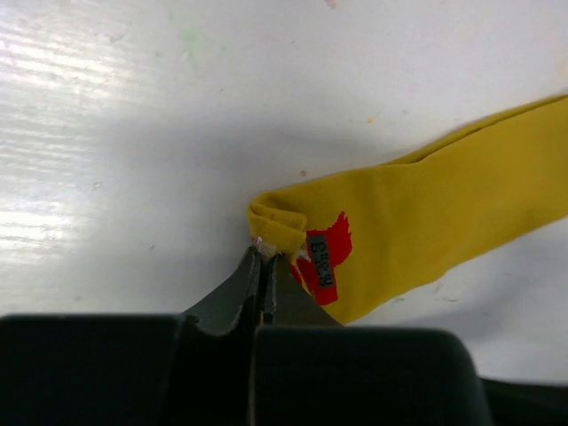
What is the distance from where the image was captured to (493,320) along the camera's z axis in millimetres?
251

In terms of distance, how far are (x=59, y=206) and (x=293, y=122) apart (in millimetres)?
102

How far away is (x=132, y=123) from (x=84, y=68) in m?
0.024

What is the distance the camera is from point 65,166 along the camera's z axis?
13.0 cm

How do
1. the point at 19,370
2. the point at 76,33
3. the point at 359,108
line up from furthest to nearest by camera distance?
the point at 359,108
the point at 76,33
the point at 19,370

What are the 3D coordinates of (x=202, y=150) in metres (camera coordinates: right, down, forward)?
(-0.034, -0.027, 0.147)

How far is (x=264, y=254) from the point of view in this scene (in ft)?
0.445

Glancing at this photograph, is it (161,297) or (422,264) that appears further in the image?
(422,264)

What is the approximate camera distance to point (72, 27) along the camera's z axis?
0.395ft

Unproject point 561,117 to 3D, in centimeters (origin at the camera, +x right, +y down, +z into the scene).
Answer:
(17.5, -6.1, 21.6)

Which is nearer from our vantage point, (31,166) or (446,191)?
(31,166)

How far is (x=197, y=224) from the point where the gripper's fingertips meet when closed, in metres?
0.035

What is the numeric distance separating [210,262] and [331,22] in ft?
0.396

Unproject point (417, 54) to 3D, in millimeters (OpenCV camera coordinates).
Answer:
(68, -81, 173)

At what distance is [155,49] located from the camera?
13.1cm

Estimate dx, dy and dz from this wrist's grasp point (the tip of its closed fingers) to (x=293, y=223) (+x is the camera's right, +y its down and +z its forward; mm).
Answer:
(11, -14, 4)

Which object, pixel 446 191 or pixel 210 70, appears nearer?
pixel 210 70

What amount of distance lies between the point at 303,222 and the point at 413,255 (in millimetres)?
81

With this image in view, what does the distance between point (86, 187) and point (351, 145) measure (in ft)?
0.392

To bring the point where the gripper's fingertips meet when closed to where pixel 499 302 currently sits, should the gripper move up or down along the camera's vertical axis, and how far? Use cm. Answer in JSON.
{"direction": "down", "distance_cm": 4.5}

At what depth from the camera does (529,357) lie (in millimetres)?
280

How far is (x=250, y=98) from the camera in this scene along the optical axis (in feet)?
0.488

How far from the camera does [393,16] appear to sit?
0.535 feet

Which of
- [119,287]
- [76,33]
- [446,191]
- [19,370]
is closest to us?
[19,370]

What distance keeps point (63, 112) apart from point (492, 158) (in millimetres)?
219

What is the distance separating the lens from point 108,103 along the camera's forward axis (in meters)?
0.130

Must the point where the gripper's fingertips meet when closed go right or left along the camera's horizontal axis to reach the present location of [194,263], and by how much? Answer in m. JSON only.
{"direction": "left", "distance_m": 0.034}
